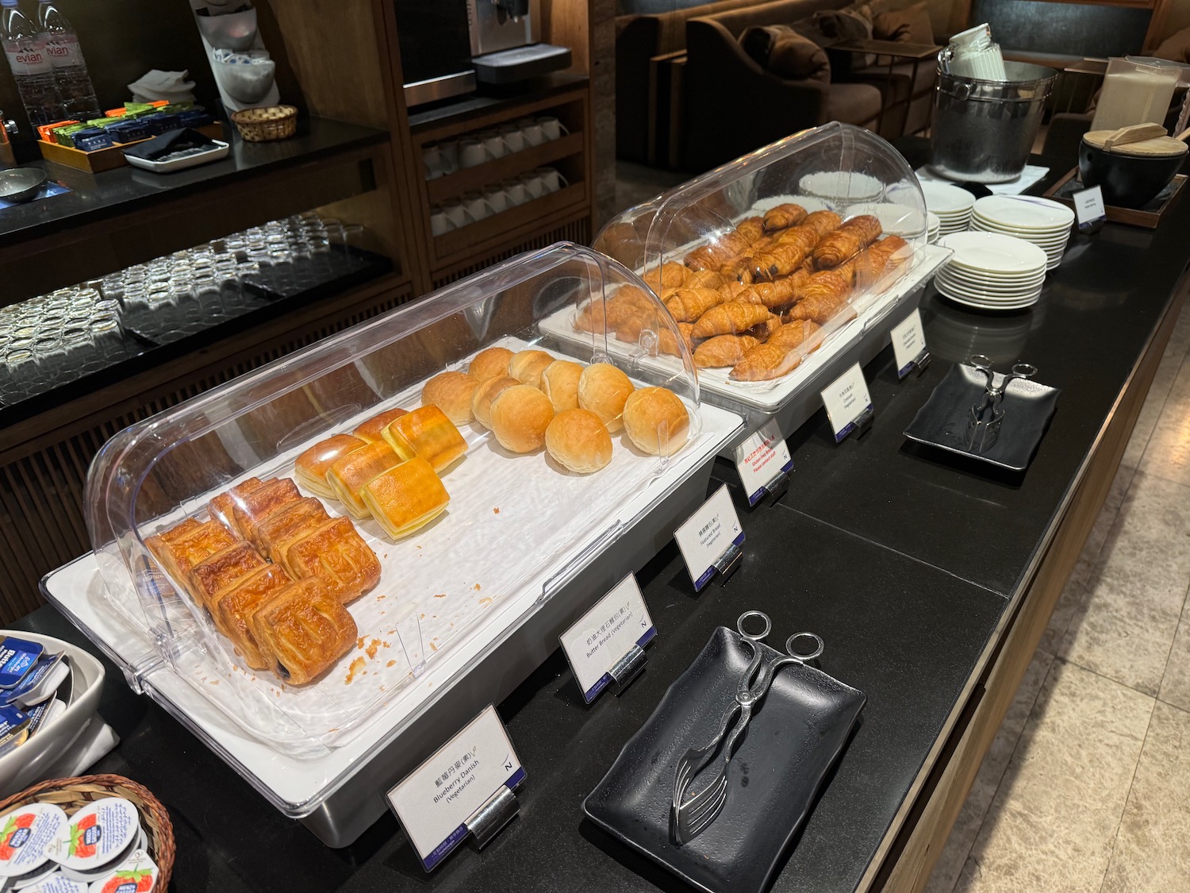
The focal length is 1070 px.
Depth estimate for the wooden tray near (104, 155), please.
The depth is 146.0 centimeters.
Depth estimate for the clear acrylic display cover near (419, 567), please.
The depth is 80.0 centimeters.
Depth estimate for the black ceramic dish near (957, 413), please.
The depth is 114.1 centimeters.
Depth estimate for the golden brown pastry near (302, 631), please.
The depth is 71.1 centimeters.
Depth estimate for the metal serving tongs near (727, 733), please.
The depth is 77.6 centimeters.
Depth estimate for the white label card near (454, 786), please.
The depth is 70.6 centimeters.
